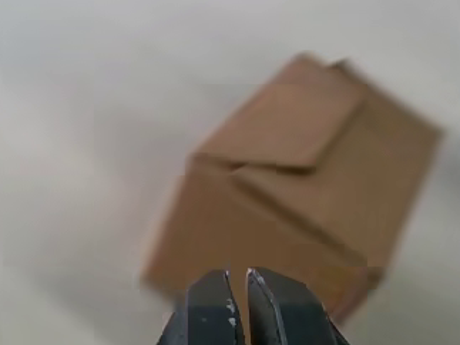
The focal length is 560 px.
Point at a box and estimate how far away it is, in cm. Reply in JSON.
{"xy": [301, 190], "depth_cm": 16.6}
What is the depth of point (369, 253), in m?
0.16
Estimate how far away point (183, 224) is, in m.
0.17
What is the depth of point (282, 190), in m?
0.16
